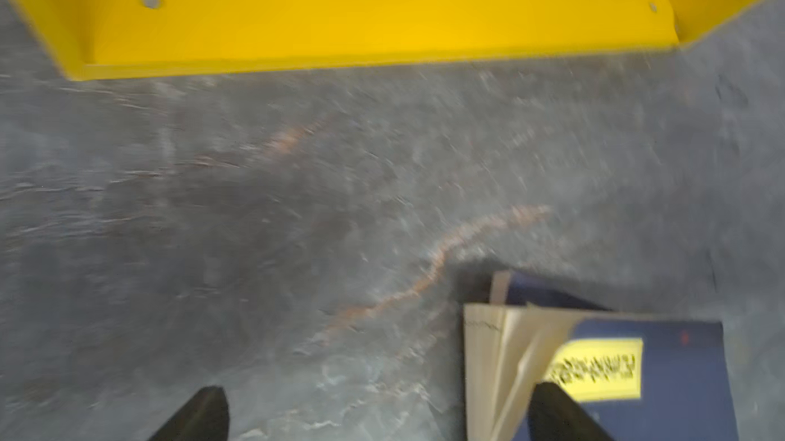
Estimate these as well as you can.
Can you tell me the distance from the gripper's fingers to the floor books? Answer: 0.209 m
